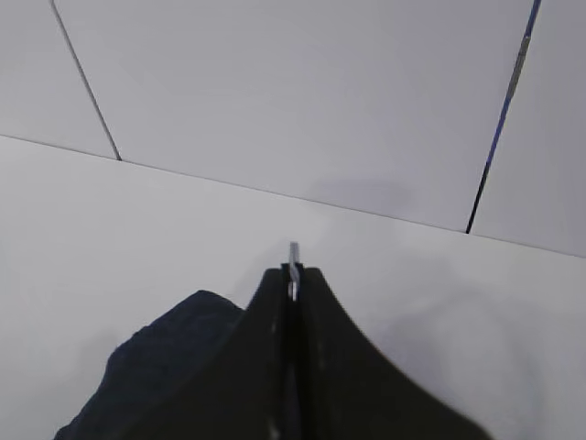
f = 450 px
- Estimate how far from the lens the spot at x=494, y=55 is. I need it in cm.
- Approximately 30.9 cm.
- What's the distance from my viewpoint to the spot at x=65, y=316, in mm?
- That's 400 mm.
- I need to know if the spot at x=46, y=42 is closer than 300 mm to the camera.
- no
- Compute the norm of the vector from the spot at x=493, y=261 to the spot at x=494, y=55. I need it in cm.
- Straight line: 19.1 cm.
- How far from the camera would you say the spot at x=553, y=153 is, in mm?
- It's roughly 345 mm from the lens.
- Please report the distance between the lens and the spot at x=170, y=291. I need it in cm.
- Depth: 41.4 cm.
